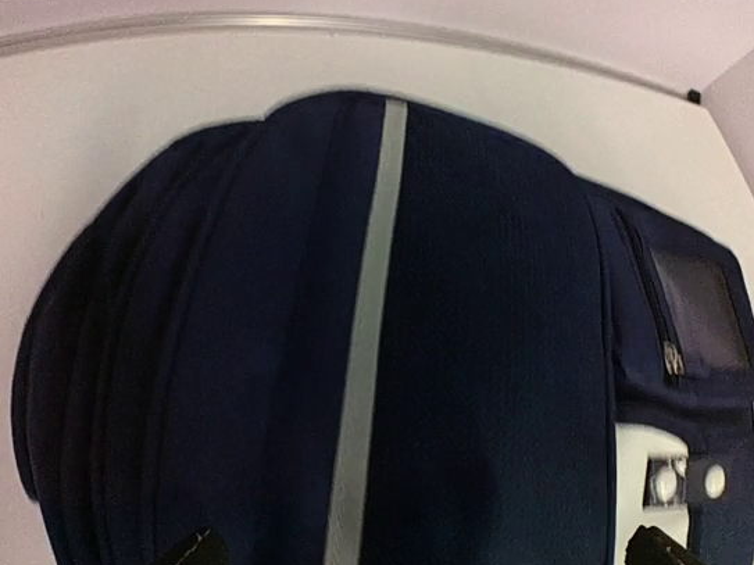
<question>The metal zip slider located at <674, 364> sits toward which compass direction, east or west, if this photo was taken with the camera level and looking north?</question>
<answer>east</answer>
<question>Which half of the photo could be discarded by mistake without losing the metal zip slider located at <674, 364>, right or left?</question>
<answer>left</answer>
